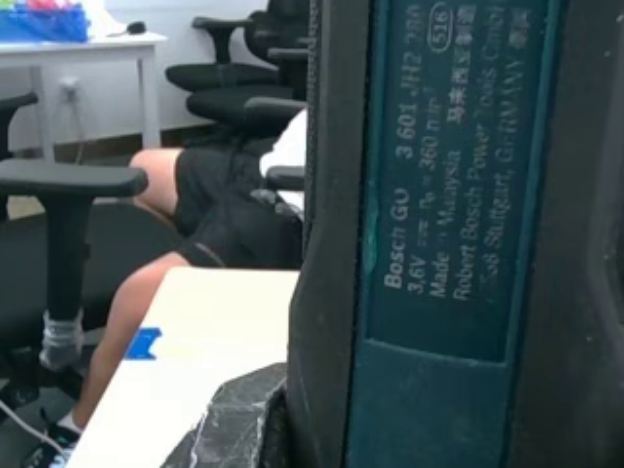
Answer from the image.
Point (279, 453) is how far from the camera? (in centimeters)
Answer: 7.3 cm
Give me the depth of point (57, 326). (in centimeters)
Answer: 135.5 cm
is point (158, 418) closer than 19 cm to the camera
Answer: no
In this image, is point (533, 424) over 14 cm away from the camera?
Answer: no
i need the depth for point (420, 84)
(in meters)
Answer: 0.061 m
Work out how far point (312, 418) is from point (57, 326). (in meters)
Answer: 1.360 m
